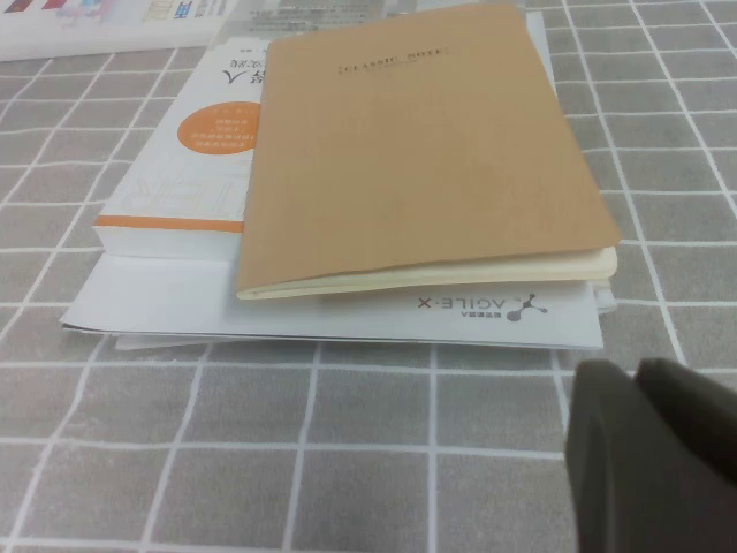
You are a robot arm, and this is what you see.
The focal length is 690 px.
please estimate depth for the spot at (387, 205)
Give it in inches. 11.7 inches
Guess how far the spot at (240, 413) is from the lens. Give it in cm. 28.0 centimeters
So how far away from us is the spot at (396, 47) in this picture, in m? 0.396 meters
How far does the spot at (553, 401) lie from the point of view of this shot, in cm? 27.1 centimeters
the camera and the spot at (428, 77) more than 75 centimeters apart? nope
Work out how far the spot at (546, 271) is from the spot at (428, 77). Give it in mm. 144 millimeters
